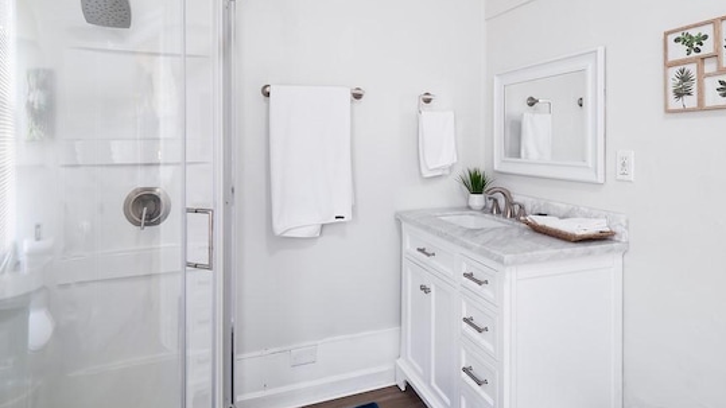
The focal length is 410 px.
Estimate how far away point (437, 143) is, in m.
2.16
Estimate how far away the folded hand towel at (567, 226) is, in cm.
156.9
